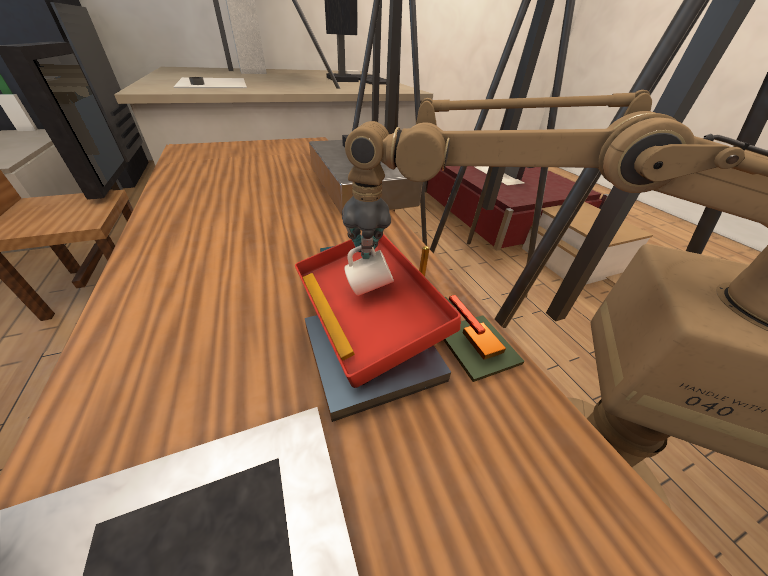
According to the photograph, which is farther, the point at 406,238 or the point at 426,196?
the point at 426,196

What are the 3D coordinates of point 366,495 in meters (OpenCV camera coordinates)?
(-0.028, 0.336, 0.493)

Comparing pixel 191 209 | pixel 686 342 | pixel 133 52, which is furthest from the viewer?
pixel 133 52

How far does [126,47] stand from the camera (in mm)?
3256

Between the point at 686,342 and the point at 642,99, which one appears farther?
the point at 686,342

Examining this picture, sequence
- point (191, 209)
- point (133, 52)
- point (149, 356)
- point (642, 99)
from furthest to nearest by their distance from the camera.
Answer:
point (133, 52) → point (191, 209) → point (149, 356) → point (642, 99)

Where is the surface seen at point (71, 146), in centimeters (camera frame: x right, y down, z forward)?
(-164.9, -74.6, 160.4)

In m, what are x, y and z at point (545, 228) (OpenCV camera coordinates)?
(1.305, -0.481, 2.457)

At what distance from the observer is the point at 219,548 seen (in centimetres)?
41.8

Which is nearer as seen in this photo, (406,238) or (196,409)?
(196,409)

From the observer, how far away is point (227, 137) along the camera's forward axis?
7.613ft

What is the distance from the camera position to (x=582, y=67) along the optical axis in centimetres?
489.6

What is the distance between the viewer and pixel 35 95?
1.451 m

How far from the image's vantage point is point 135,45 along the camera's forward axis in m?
3.271

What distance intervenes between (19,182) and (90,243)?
20.47 inches

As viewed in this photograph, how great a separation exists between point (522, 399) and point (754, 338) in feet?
1.265

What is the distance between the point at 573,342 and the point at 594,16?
560.8cm

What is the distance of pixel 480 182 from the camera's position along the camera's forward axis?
2710 mm

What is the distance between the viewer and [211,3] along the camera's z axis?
10.800 ft

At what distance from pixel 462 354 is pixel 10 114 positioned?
4.158m

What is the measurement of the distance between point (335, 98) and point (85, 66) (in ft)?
7.479

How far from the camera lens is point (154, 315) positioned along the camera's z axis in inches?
30.56

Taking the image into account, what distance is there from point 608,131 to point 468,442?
572 millimetres
